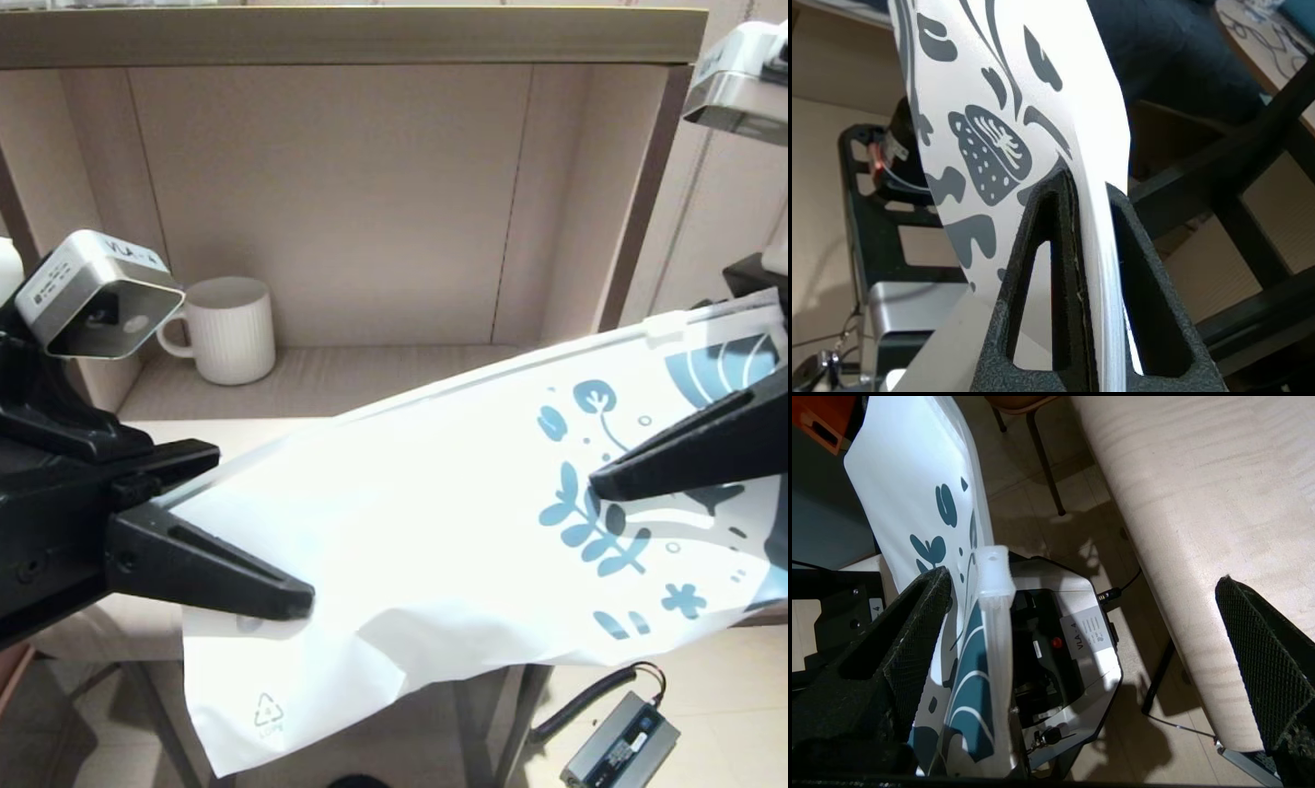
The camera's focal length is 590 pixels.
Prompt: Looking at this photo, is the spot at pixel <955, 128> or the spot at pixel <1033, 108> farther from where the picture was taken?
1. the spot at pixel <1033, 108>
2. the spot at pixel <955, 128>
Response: 2. the spot at pixel <955, 128>

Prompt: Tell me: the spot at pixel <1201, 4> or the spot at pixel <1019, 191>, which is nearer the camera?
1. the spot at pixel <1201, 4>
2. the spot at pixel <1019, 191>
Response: 2. the spot at pixel <1019, 191>

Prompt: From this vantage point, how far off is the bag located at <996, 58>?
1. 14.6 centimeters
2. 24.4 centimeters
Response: 1. 14.6 centimeters

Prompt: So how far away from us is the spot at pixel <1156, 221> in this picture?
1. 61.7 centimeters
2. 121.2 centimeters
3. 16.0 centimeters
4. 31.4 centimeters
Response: 4. 31.4 centimeters

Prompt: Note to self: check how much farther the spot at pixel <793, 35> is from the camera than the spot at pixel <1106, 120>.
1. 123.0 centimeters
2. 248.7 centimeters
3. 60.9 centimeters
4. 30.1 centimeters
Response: 1. 123.0 centimeters

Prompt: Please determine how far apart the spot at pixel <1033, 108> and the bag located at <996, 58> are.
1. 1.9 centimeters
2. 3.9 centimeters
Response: 1. 1.9 centimeters

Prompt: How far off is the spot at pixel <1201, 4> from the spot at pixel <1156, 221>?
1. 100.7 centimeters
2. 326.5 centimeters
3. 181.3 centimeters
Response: 3. 181.3 centimeters

